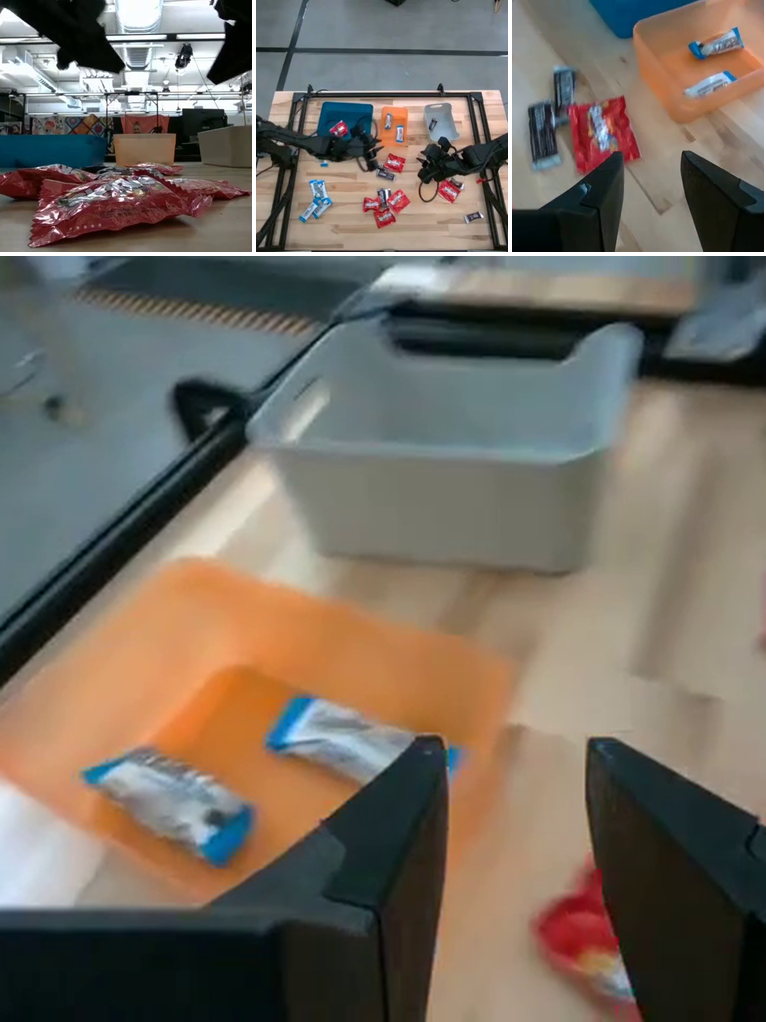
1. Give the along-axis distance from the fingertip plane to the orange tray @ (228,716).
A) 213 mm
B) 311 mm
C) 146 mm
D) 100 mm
A
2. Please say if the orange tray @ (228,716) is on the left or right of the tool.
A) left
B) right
A
